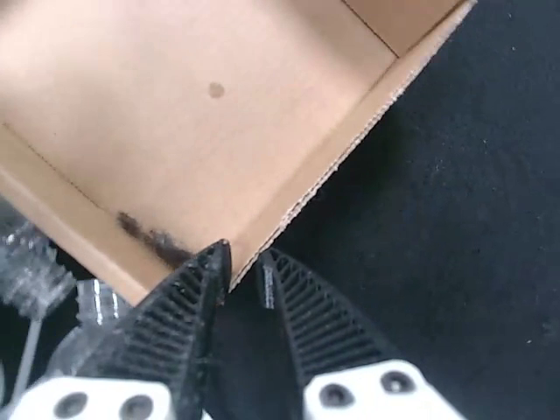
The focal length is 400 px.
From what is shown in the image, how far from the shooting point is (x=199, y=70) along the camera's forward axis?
0.599 ft

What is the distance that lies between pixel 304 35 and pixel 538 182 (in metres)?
0.15

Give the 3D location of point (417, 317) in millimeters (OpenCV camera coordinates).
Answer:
(68, 53, 190)

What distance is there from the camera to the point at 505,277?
0.20 meters

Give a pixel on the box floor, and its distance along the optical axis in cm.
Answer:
[176,105], 17.8 cm

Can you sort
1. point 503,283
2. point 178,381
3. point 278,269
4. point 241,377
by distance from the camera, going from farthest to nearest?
point 503,283 → point 241,377 → point 278,269 → point 178,381

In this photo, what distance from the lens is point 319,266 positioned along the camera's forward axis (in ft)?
0.60

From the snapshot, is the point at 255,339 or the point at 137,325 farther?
the point at 255,339

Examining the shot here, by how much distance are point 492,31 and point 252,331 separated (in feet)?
0.70

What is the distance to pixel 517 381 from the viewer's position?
0.20m

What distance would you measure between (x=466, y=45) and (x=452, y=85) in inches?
1.10

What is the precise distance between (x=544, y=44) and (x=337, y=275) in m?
0.20

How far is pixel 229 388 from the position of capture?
165 mm

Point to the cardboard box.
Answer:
[220,131]

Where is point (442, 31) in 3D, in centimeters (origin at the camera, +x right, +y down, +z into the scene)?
(6.8, -7.1, 16.3)

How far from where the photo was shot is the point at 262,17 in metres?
0.19

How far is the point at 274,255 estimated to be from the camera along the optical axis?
125 millimetres

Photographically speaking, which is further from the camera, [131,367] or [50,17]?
[50,17]

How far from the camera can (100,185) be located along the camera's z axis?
0.17 m
